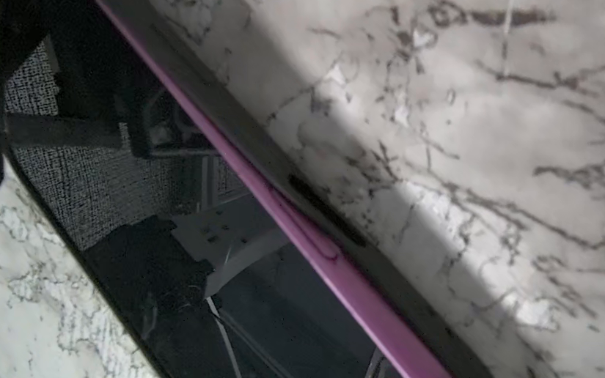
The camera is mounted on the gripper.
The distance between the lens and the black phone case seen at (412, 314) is 8.6 centimetres.
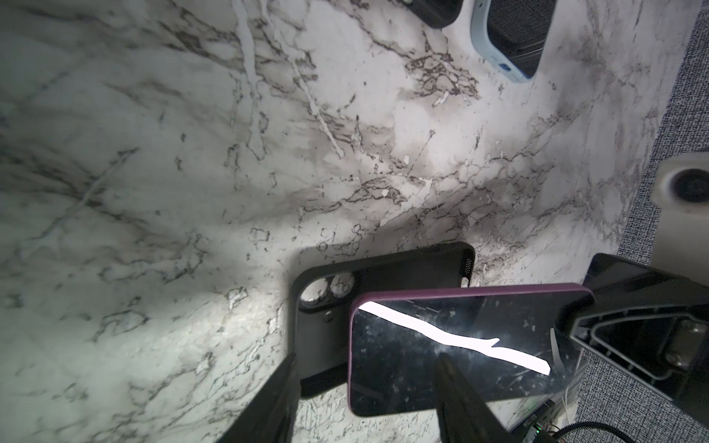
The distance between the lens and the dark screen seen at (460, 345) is 14.1 centimetres.
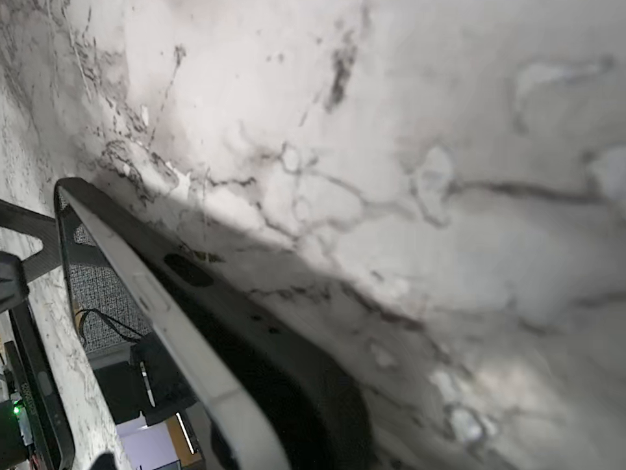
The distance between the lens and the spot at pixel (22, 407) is 39.0 centimetres.
